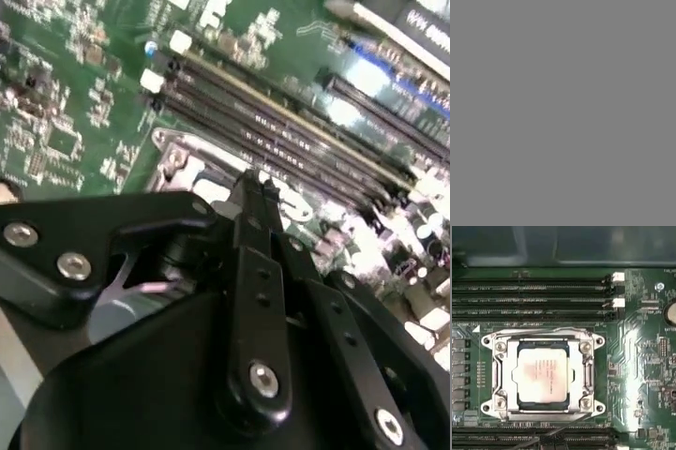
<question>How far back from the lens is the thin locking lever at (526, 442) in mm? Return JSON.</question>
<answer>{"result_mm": 205}</answer>
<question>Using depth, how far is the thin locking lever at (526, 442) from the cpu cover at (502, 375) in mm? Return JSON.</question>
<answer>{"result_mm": 58}</answer>
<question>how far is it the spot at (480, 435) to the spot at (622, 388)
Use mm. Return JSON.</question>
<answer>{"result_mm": 123}</answer>
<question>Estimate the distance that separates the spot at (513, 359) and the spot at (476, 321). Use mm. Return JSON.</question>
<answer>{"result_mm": 45}</answer>
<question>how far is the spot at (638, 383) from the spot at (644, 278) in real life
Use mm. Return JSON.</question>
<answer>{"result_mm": 90}</answer>
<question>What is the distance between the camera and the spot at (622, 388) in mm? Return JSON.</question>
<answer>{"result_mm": 219}</answer>
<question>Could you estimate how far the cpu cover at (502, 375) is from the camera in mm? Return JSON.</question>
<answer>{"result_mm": 205}</answer>
